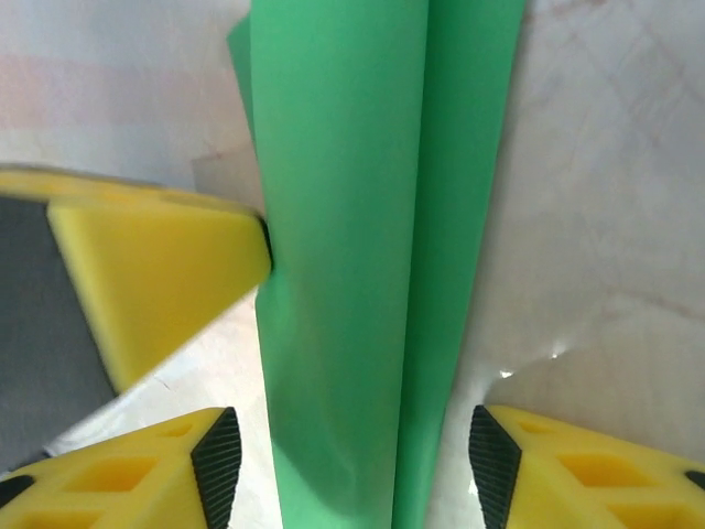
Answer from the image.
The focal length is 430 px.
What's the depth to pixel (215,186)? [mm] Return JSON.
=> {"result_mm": 130}
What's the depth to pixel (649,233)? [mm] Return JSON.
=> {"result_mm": 66}
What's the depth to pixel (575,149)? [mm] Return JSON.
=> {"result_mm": 69}
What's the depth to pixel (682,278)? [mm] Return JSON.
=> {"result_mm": 65}
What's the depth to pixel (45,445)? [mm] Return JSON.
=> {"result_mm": 78}
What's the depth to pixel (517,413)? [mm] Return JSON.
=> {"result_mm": 83}
